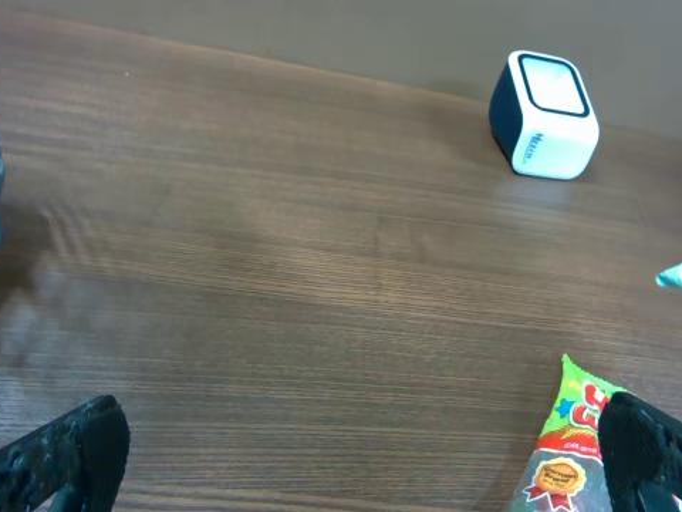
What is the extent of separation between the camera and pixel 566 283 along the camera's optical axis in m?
0.362

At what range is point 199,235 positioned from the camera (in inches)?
13.07

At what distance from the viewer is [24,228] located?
0.308 m

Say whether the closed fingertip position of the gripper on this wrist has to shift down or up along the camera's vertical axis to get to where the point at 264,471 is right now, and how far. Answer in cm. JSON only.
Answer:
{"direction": "down", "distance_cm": 6.9}

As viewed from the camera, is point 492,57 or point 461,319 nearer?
point 461,319

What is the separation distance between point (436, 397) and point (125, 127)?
13.61 inches

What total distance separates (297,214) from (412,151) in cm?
16.8

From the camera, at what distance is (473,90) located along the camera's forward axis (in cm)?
59.6

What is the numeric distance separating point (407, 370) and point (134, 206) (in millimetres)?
225

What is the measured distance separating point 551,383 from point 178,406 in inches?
8.81

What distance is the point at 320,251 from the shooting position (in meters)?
0.341

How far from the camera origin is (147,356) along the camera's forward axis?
256mm

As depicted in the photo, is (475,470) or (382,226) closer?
(475,470)

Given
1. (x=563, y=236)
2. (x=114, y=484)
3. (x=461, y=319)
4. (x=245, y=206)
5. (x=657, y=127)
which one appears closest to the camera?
(x=114, y=484)

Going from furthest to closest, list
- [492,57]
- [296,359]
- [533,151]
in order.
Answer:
[492,57]
[533,151]
[296,359]

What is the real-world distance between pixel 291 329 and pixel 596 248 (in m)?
0.292

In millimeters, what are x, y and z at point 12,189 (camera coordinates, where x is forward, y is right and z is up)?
(332, -229, 46)

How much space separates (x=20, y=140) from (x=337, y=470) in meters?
0.350

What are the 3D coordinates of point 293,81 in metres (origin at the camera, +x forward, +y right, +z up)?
(0.538, -0.054, 0.202)

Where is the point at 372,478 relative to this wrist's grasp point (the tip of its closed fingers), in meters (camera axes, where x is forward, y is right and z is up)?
(0.133, 0.012, -0.077)

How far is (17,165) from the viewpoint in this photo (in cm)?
35.2

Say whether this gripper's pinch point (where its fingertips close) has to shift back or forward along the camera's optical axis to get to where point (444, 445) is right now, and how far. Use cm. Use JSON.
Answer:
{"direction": "forward", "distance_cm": 15.1}

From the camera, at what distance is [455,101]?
1.908 feet

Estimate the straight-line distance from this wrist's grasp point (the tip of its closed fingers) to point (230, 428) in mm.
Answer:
161

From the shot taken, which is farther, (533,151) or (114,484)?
(533,151)

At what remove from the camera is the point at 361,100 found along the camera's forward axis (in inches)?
21.12

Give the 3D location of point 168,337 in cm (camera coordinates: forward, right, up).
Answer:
(26.7, -9.7, -4.6)
